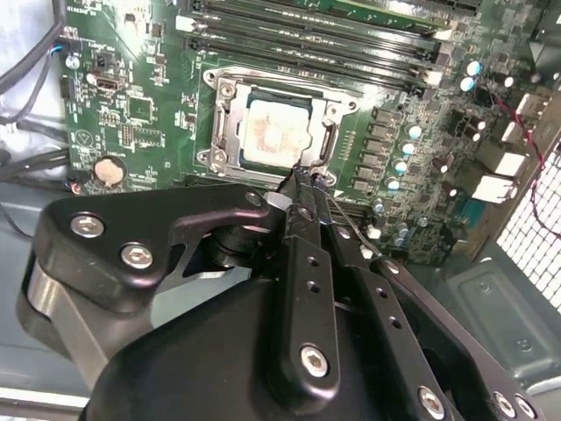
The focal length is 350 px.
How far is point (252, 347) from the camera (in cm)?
6.7
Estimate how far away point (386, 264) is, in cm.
11.7
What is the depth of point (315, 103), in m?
0.222
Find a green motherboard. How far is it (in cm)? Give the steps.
Position in the image: (371, 92)
Opposite edges: (69, 132), (521, 132)
Size in the image = 521 − 69 = 452 px
Real size ≈ 30.3 cm
Depth = focal length × real size / size in the image = 350 × 30.3 / 452 = 23.5 cm
